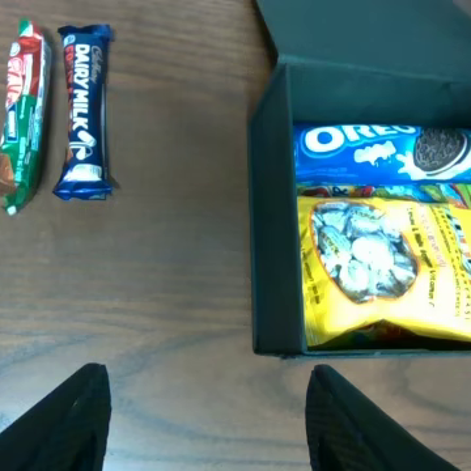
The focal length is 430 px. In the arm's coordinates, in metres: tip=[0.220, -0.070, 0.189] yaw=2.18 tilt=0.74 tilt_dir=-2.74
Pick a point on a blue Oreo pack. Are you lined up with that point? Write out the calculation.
Blue Oreo pack: pixel (351, 155)
Going straight down, the gripper lands at: (147, 364)
Error right in the picture ≈ 0.137 m
Error up in the picture ≈ 0.145 m
Picture right, in the arm's axes = (cos(yaw), sin(yaw)) = (cos(2.18), sin(2.18)) = (-0.572, 0.820)
Picture up, in the arm's axes = (-sin(yaw), cos(yaw)) = (-0.820, -0.572)
Move = error right × picture right + error up × picture up = 0.137 × (-0.572, 0.820) + 0.145 × (-0.820, -0.572) = (-0.197, 0.029) m
Target = tip + move = (0.220, -0.070) + (-0.197, 0.029) = (0.023, -0.041) m
Length of the move = √((-0.197)² + 0.029²) = 0.199 m
Lined up (within 0.02 m)? 0.199 ≥ 0.02, so no
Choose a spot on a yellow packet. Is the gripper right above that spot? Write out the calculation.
Yellow packet: pixel (403, 266)
Going straight down, the gripper lands at: (147, 364)
Error right in the picture ≈ 0.155 m
Error up in the picture ≈ 0.061 m
Picture right, in the arm's axes = (cos(yaw), sin(yaw)) = (cos(2.18), sin(2.18)) = (-0.572, 0.820)
Picture up, in the arm's axes = (-sin(yaw), cos(yaw)) = (-0.820, -0.572)
Move = error right × picture right + error up × picture up = 0.155 × (-0.572, 0.820) + 0.061 × (-0.820, -0.572) = (-0.139, 0.092) m
Target = tip + move = (0.220, -0.070) + (-0.139, 0.092) = (0.081, 0.022) m
Length of the move = √((-0.139)² + 0.092²) = 0.167 m
Lined up (within 0.02 m)? 0.167 ≥ 0.02, so no
